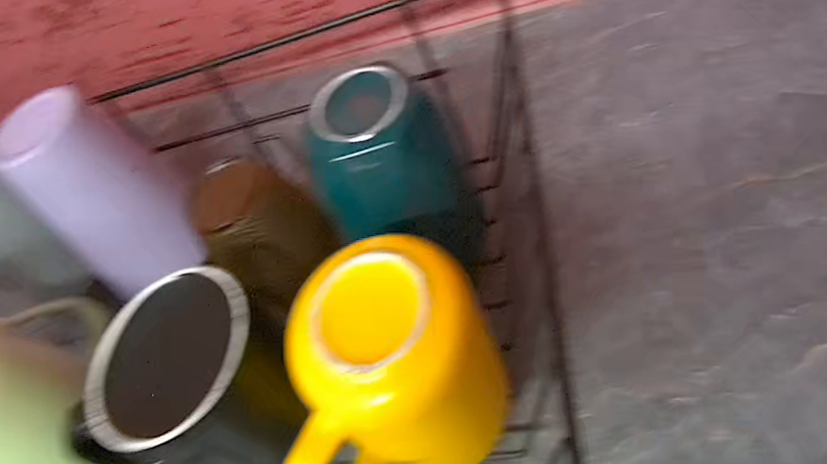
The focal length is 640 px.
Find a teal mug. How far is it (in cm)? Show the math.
Position in the image: (390, 175)
Opposite edges: (330, 214), (453, 144)
Size in pixels = sqrt((453 - 330)**2 + (214 - 144)**2) = 142 px
Actual size ~ 7.0 cm
Depth = focal length * actual size / size in pixels = 640 * 7.0 / 142 = 31.5 cm
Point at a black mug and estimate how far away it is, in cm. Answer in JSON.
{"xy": [189, 392], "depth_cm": 27.0}
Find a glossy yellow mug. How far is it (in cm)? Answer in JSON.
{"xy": [397, 368], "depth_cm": 24.0}
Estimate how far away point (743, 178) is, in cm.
37.1
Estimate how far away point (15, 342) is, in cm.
33.4
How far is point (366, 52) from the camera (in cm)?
56.0
